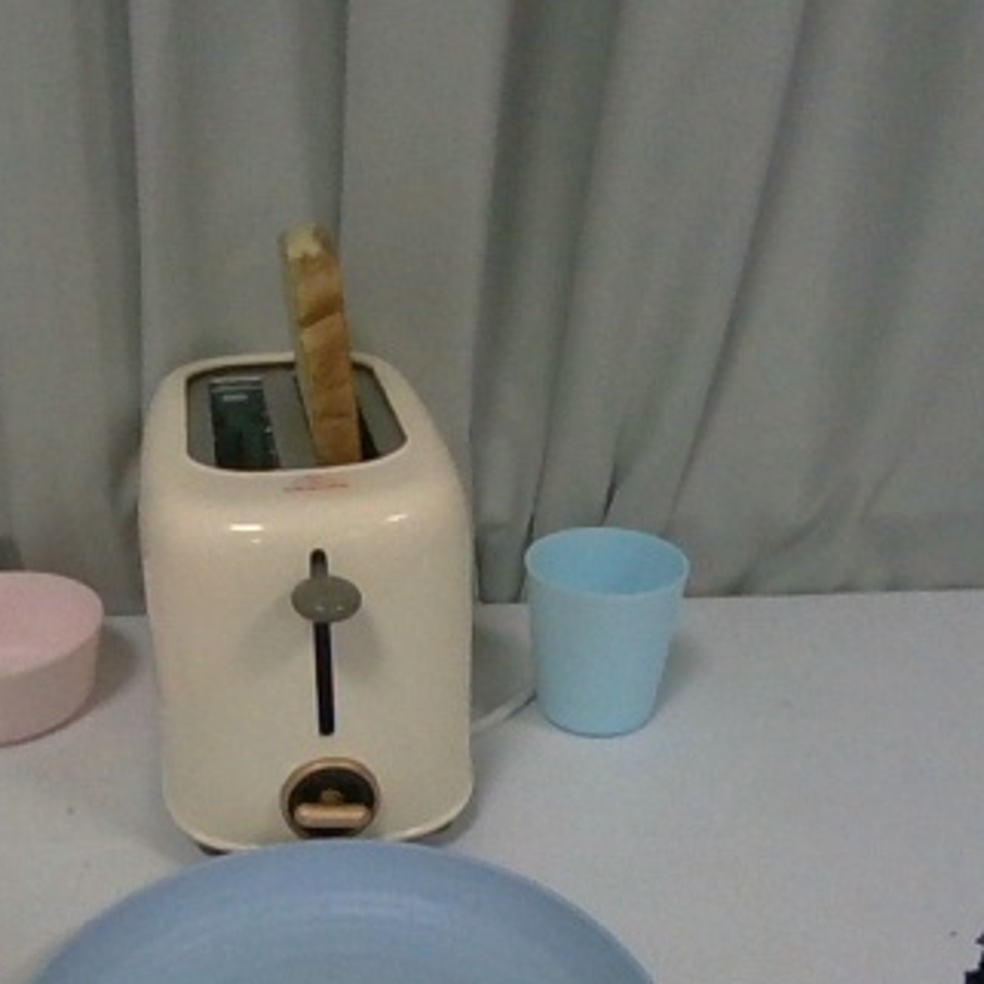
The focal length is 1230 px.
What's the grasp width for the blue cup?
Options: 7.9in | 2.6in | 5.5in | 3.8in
2.6in
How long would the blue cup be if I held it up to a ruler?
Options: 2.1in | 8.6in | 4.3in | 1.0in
4.3in
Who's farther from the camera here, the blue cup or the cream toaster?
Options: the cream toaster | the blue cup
the blue cup
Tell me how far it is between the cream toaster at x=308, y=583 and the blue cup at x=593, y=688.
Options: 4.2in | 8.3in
8.3in
